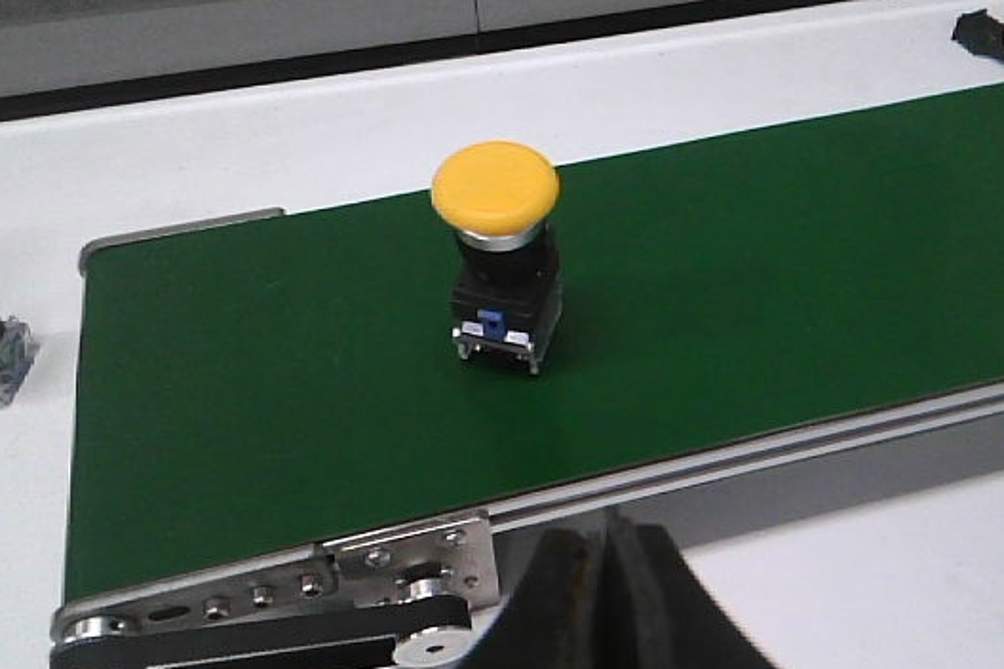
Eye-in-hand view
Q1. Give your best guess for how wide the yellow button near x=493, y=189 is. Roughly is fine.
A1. 37 mm

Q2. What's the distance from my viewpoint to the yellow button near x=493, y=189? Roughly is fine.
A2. 273 mm

